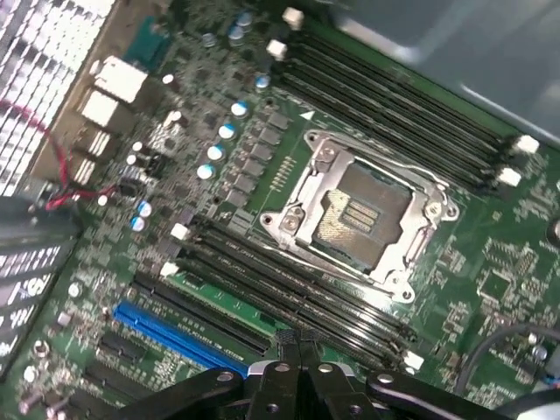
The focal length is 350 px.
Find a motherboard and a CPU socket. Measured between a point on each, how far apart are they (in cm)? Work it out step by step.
Motherboard: pixel (308, 187), depth ≈ 20.3 cm
CPU socket: pixel (362, 213), depth ≈ 20.6 cm
Gap across the image ≈ 3.6 cm
Depth gap = 20.6 - 20.3 = 0.3 cm
Total distance = sqrt(gap across the image^2 + depth gap^2) = sqrt(3.6^2 + 0.3^2) = 3.6 cm
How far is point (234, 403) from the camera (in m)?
0.096
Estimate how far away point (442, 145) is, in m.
0.203
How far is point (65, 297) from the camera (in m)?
0.211
